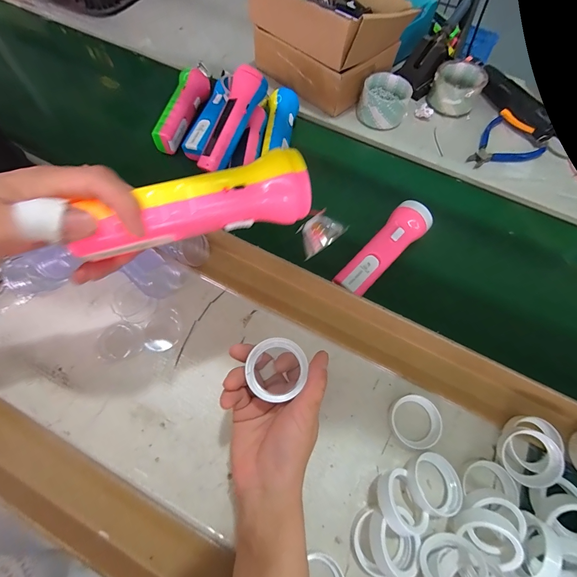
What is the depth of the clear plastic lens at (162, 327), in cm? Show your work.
Edge pixels: (163, 309), (163, 352)
Real size ≈ 5.3 cm
Apparent size = 352 - 309 = 43 px
Focal length ≈ 310 px
Distance from the camera = focal length · real size / apparent size = 310 · 5.3 / 43 = 38.2 cm
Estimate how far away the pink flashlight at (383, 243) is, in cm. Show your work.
Edge pixels: (424, 205), (348, 290)
Real size ≈ 15.5 cm
Apparent size = √((424 - 348)² + (290 - 205)²) = 114 px
Distance from the camera = focal length · real size / apparent size = 310 · 15.5 / 114 = 42.1 cm
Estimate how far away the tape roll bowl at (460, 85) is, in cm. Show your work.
Edge pixels: (470, 61), (441, 114)
Real size ≈ 11.2 cm
Apparent size = √((470 - 441)² + (114 - 61)²) = 60 px
Distance from the camera = focal length · real size / apparent size = 310 · 11.2 / 60 = 57.9 cm
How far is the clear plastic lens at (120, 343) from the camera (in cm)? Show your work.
Edge pixels: (97, 341), (143, 341)
Real size ≈ 5.6 cm
Apparent size = 143 - 97 = 46 px
Distance from the camera = focal length · real size / apparent size = 310 · 5.6 / 46 = 37.7 cm
